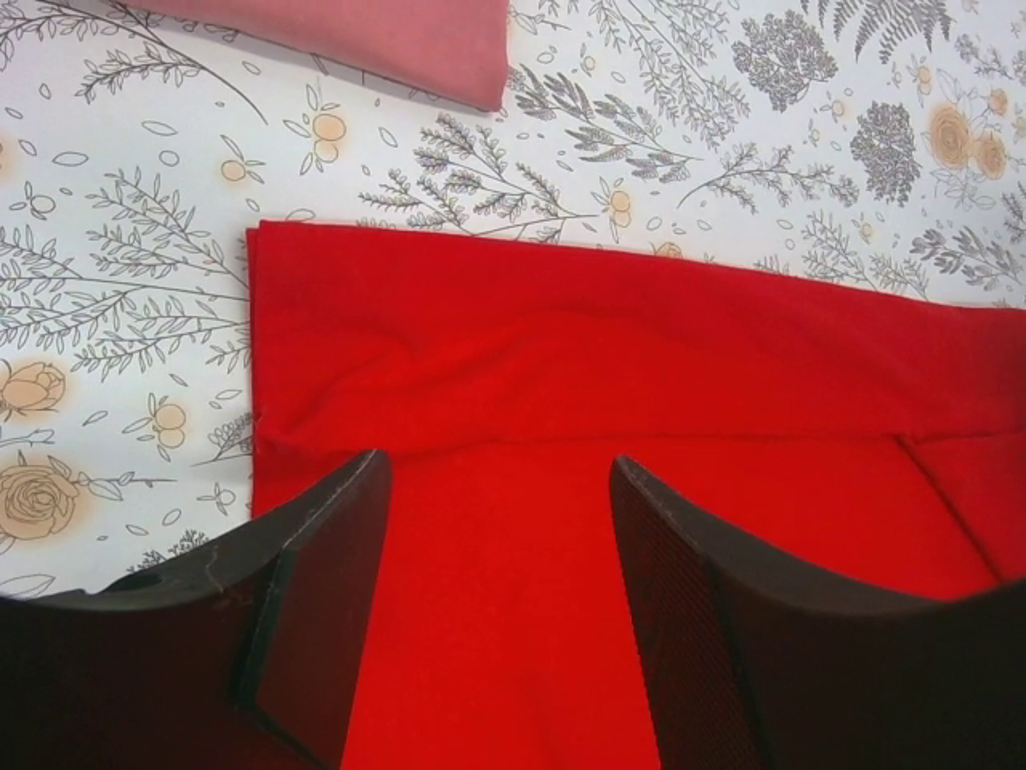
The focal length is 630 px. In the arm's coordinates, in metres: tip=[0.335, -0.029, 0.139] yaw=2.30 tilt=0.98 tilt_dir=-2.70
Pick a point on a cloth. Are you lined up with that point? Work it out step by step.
Cloth: pixel (504, 364)
Where the gripper would land if it went straight down: (389, 447)
Error right in the image ≈ 0.051 m
Error up in the image ≈ 0.035 m
Image right, in the arm's axes = (cos(yaw), sin(yaw)) = (cos(2.30), sin(2.30)) = (-0.666, 0.746)
Image up, in the arm's axes = (-sin(yaw), cos(yaw)) = (-0.746, -0.666)
Move = error right × image right + error up × image up = 0.051 × (-0.666, 0.746) + 0.035 × (-0.746, -0.666) = (-0.060, 0.015) m
Goal = tip + move = (0.335, -0.029) + (-0.060, 0.015) = (0.275, -0.014) m
Distance to move = √((-0.060)² + 0.015²) = 0.062 m
Lined up (within 0.02 m)? 0.062 ≥ 0.02, so no
